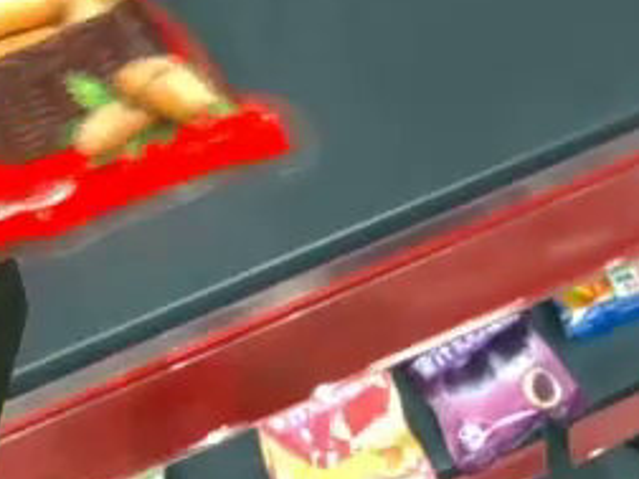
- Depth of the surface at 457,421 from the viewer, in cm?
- It's roughly 61.6cm from the lens.
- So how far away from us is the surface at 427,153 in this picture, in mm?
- The surface at 427,153 sits about 255mm away.
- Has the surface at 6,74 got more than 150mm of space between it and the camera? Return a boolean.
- True
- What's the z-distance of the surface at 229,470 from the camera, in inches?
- Around 24.7in.
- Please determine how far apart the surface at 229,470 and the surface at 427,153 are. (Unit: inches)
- Somewhere around 17.2in.
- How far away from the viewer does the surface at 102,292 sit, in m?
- I'd say 0.240m.
